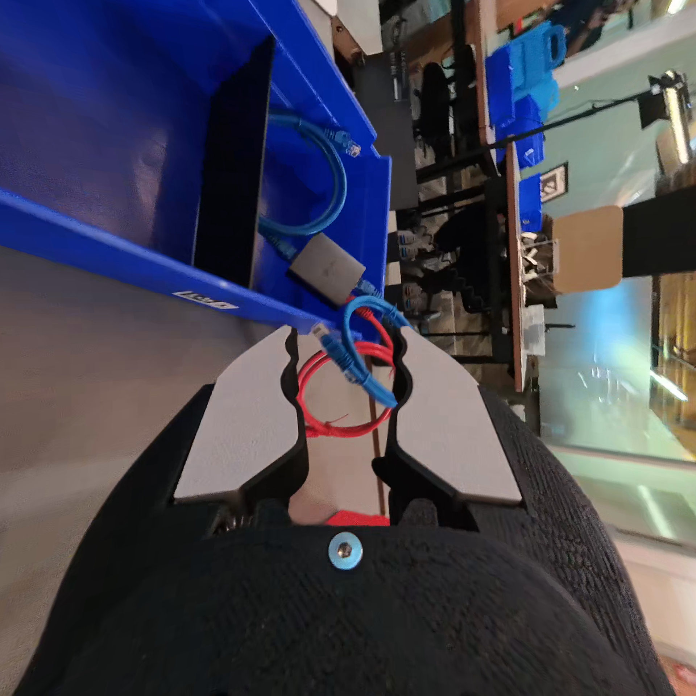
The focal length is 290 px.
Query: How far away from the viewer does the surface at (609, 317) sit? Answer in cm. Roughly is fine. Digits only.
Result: 295
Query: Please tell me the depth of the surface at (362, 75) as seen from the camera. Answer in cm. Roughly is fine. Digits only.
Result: 50
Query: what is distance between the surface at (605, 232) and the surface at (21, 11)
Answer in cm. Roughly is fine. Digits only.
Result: 166
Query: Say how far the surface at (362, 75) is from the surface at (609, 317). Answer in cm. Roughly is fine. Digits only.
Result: 359
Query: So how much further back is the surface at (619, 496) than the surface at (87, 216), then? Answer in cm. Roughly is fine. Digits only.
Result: 335
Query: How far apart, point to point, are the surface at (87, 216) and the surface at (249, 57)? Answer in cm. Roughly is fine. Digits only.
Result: 17
